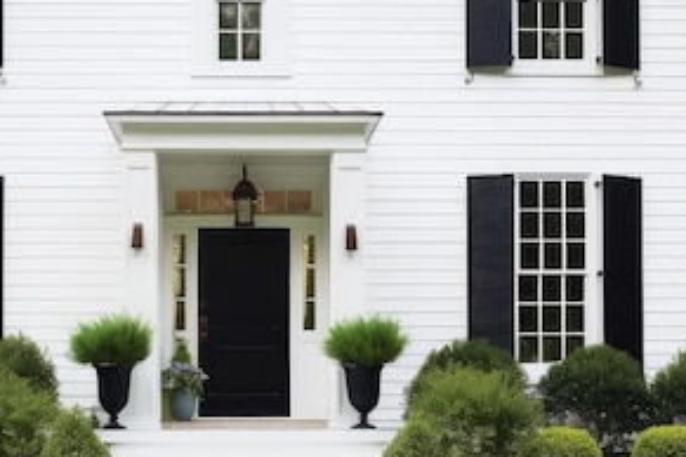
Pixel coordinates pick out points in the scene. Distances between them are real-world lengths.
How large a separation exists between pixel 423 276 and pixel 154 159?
3633mm

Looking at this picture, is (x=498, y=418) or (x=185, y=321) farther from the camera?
(x=185, y=321)

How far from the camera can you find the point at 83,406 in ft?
62.4

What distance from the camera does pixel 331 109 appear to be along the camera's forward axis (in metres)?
19.1

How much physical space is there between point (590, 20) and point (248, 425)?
254 inches

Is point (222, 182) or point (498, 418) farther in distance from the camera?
point (222, 182)

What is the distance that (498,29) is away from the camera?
19.6 m

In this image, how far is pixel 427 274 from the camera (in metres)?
19.6

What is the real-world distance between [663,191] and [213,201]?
18.2 feet

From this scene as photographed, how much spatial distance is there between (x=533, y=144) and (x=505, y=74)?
0.93 m

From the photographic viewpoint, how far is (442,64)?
64.7ft

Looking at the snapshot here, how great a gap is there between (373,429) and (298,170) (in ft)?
12.4

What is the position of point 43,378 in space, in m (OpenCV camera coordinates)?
(-3.42, 1.71, 18.35)

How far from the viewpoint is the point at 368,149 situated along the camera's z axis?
19668mm

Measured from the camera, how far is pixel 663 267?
19.9 m

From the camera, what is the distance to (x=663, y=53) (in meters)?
20.0

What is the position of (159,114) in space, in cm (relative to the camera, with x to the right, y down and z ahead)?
(-208, -129, 1809)

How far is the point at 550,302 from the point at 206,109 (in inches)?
187

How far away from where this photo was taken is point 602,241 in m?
19.5

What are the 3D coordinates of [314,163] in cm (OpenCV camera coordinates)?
(-35, -81, 2001)
